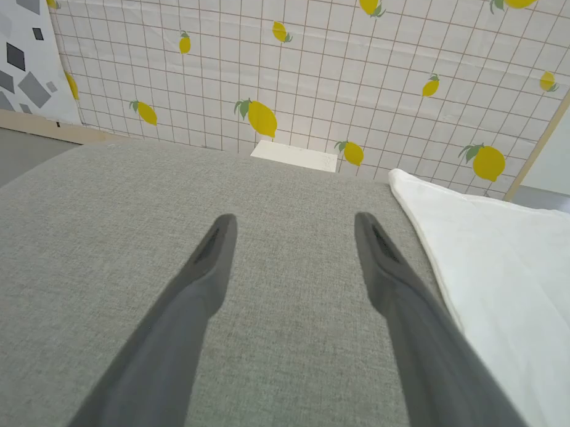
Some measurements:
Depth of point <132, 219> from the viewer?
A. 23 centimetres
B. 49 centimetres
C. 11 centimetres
A
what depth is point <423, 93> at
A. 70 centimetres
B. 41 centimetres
A
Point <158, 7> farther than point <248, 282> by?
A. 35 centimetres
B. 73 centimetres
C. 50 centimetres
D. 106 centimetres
C
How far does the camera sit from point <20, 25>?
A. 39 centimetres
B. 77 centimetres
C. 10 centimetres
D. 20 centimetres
B
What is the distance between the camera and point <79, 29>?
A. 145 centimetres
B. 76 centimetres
B
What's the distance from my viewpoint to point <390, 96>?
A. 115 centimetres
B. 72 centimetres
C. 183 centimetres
B
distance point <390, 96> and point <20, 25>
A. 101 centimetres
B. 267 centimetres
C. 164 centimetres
A
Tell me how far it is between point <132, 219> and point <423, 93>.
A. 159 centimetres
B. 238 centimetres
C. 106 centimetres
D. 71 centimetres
D
